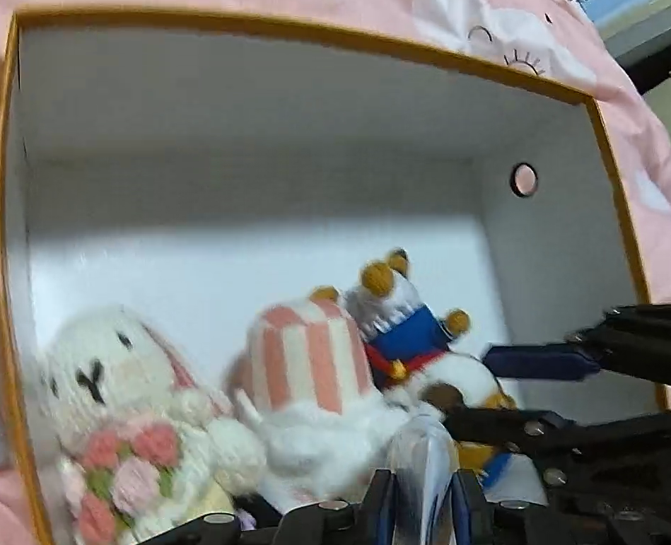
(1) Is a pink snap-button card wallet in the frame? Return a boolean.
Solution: False
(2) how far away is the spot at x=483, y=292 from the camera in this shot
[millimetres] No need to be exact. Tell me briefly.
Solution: It's 334 mm away.
